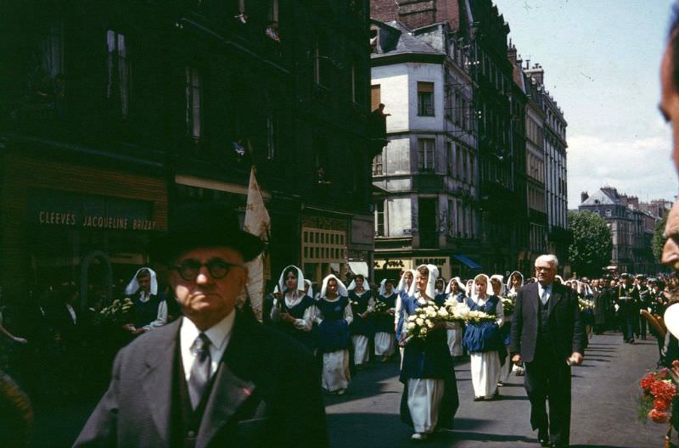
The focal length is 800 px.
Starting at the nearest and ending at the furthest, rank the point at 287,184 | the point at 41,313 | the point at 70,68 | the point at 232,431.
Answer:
the point at 232,431
the point at 41,313
the point at 70,68
the point at 287,184

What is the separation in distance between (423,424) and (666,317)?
6.45 meters

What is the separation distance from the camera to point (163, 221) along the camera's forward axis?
61.3ft

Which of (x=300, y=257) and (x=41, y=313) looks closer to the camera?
(x=41, y=313)

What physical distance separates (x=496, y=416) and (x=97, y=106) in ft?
33.7

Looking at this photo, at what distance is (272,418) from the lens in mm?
2777

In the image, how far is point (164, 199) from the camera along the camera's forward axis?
18.9 m

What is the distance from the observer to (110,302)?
48.5ft

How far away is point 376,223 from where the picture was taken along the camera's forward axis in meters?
44.5

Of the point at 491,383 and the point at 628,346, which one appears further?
the point at 628,346

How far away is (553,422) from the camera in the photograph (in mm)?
9125

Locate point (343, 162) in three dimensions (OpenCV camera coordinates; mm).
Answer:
(147, -2367, 30797)

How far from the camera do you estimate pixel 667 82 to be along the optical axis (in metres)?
1.11

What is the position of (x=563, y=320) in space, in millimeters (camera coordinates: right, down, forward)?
(2664, 1143, 9500)

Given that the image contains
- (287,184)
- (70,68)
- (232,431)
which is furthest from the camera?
(287,184)

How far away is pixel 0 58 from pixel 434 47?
34279 mm

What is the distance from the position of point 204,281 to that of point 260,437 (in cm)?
61

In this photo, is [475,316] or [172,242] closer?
[172,242]

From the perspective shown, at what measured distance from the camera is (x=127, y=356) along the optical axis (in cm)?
296

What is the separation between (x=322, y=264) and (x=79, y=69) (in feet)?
45.2

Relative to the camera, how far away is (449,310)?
10641 millimetres

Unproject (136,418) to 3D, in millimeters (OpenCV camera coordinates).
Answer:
(-707, 677, 2783)

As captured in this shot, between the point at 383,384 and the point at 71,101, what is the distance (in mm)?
8326
